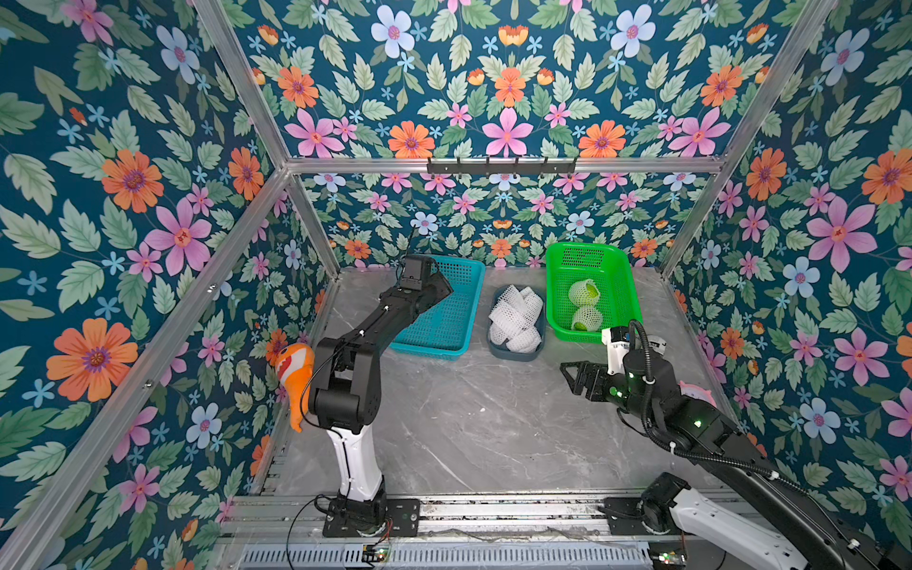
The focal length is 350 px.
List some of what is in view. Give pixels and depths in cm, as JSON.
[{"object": "black hook rail", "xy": [459, 167], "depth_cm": 93.2}, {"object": "grey foam net tray", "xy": [540, 324], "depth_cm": 105.4}, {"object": "white foam net back", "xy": [514, 317], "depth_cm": 103.5}]
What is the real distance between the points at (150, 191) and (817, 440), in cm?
135.3
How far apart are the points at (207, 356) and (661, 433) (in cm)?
86.4
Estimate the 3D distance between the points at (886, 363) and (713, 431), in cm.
38.3
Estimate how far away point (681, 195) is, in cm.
103.9
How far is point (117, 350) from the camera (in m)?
0.540
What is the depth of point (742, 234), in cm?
91.5
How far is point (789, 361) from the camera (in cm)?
78.4
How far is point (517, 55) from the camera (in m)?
0.761
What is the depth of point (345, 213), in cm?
107.7
